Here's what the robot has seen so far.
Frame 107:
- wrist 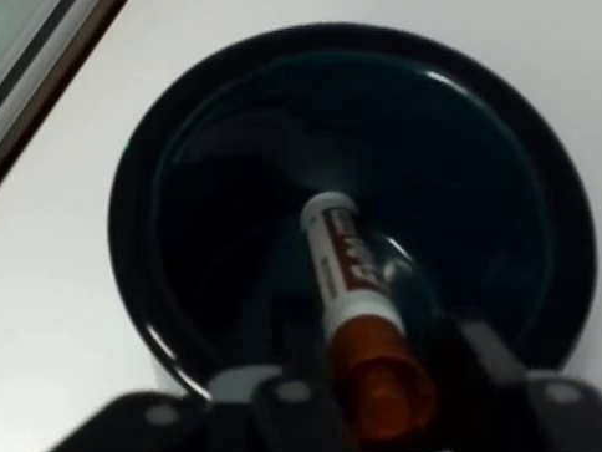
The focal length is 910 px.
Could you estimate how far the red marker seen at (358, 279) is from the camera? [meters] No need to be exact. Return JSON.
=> {"result_m": 0.20}
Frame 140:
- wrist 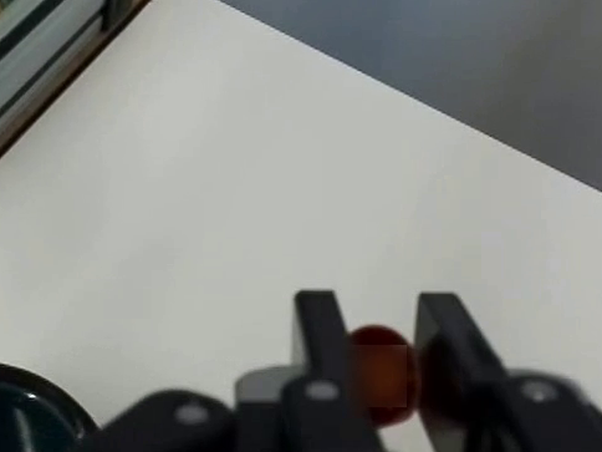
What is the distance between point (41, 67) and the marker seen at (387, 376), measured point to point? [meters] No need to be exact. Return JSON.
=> {"result_m": 0.41}
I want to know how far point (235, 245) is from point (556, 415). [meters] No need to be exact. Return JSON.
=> {"result_m": 0.40}
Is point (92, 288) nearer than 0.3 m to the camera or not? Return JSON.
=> {"result": false}
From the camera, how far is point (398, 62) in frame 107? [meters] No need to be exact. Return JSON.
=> {"result_m": 0.22}
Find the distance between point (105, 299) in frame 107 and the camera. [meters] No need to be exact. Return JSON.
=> {"result_m": 0.28}
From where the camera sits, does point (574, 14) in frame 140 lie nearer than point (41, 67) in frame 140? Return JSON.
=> {"result": false}
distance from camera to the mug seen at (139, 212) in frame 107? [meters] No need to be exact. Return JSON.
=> {"result_m": 0.19}
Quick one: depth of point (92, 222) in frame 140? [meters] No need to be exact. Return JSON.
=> {"result_m": 0.50}
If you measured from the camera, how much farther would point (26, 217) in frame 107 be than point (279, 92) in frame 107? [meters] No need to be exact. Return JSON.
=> {"result_m": 0.07}
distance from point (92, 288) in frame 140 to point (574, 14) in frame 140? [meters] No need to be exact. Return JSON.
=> {"result_m": 0.54}
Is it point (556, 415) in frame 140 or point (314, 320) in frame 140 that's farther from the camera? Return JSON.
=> {"result": "point (314, 320) in frame 140"}
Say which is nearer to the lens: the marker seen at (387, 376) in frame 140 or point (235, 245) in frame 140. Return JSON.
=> {"result": "marker seen at (387, 376) in frame 140"}
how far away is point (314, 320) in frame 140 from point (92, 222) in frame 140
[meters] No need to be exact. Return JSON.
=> {"result_m": 0.36}
